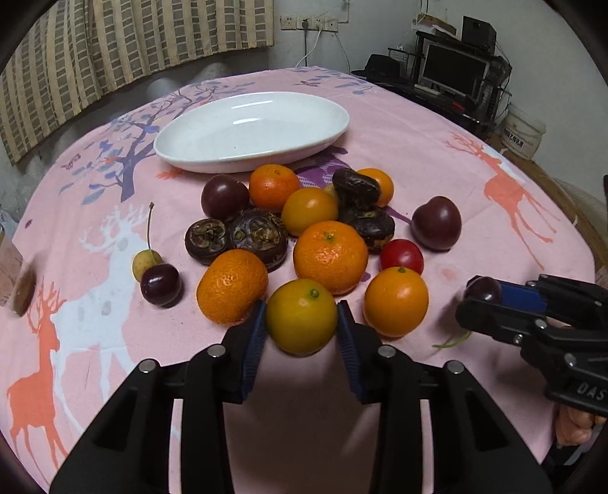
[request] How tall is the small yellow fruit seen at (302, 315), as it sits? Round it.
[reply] about 4 cm
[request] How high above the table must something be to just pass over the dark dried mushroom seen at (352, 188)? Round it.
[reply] about 4 cm
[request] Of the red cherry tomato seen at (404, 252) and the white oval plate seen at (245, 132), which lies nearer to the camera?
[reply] the red cherry tomato
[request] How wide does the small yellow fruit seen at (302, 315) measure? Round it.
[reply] about 4 cm
